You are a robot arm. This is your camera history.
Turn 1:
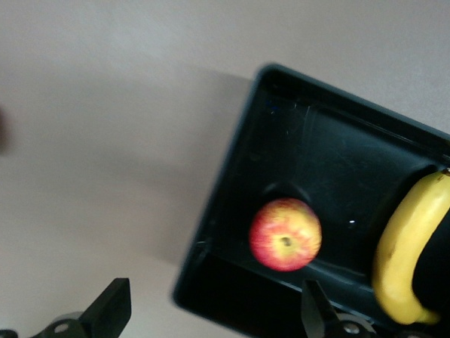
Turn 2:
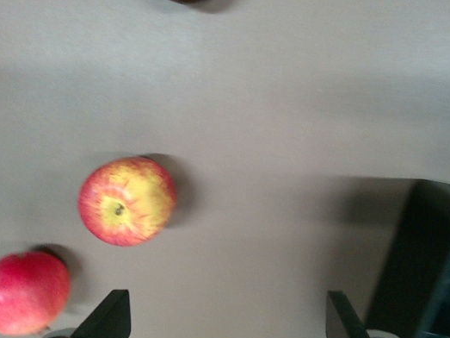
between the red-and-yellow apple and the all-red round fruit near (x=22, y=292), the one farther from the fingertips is the all-red round fruit.
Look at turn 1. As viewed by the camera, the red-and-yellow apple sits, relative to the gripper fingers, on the right.
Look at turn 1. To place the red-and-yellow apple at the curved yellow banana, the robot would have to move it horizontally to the right in the image.
